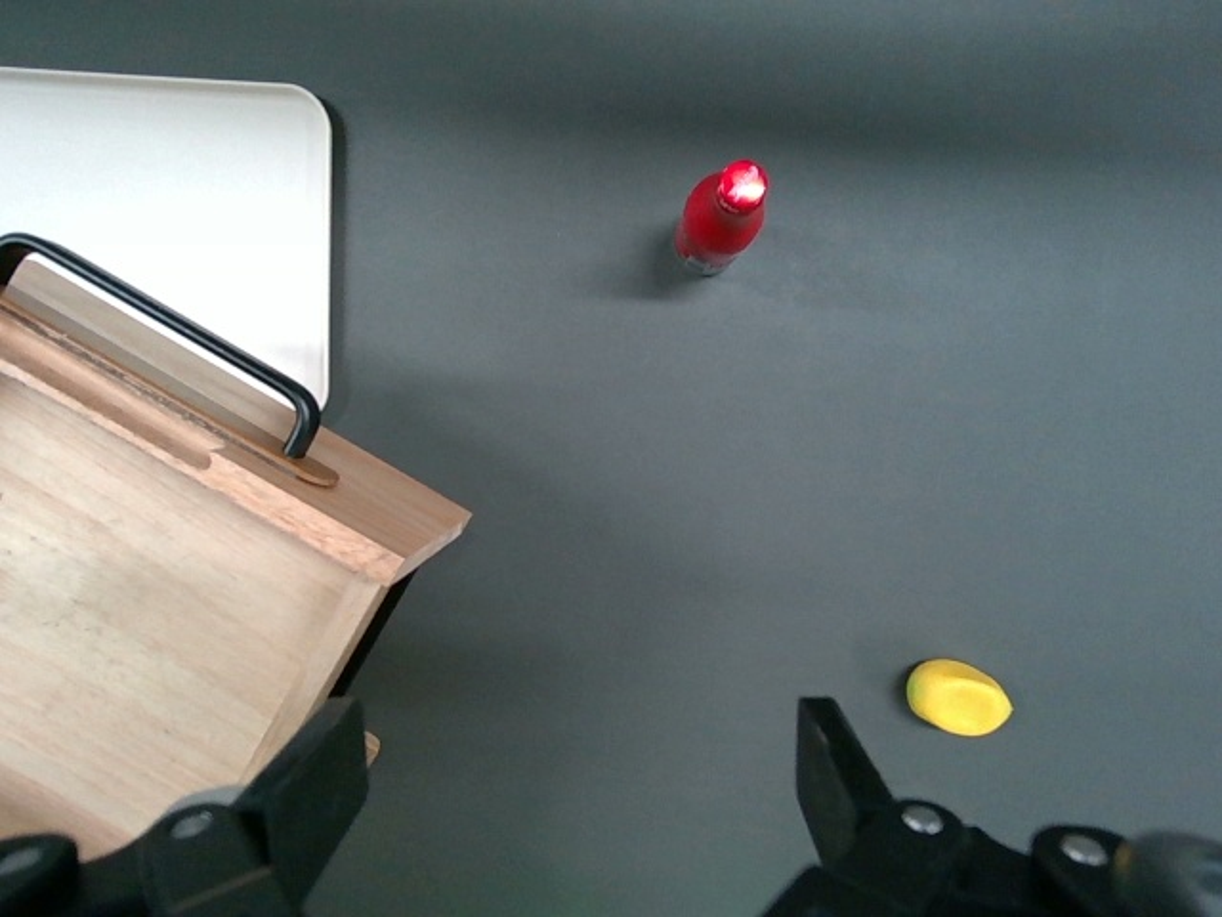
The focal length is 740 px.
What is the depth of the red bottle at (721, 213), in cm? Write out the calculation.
Actual size ~ 5.0 cm
Opposite edges: (695, 187), (750, 242)
Size in pixels = sqrt((750 - 695)**2 + (242 - 187)**2) = 78 px
Depth = focal length * actual size / size in pixels = 740 * 5.0 / 78 = 47.4 cm
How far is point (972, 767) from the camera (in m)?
0.648
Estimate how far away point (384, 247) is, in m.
0.597
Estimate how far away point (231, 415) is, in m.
0.352
